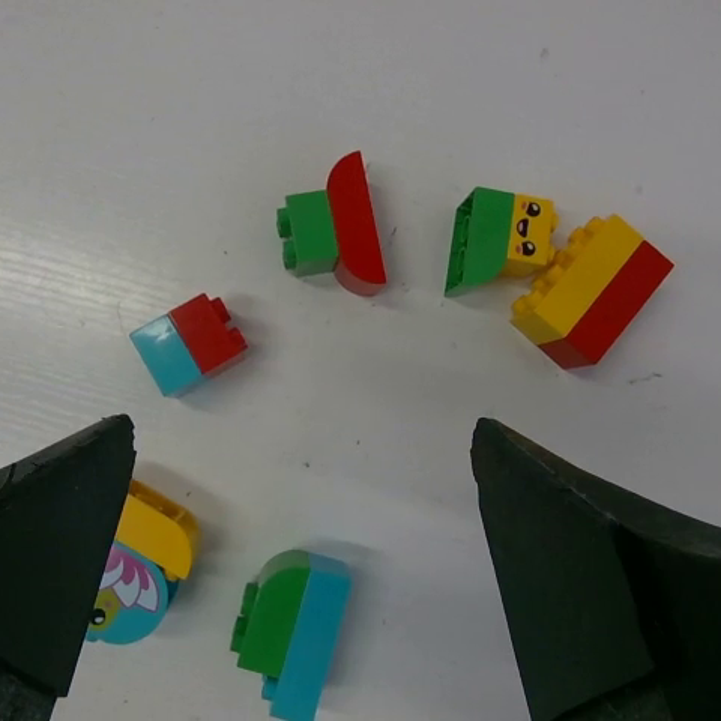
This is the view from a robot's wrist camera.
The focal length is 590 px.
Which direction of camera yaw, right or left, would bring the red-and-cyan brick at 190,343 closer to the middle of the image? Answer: left
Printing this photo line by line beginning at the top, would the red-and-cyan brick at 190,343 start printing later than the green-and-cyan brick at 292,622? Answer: no
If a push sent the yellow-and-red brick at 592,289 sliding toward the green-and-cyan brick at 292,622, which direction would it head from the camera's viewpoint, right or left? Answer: left
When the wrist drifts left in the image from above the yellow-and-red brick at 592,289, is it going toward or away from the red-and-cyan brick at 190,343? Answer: toward
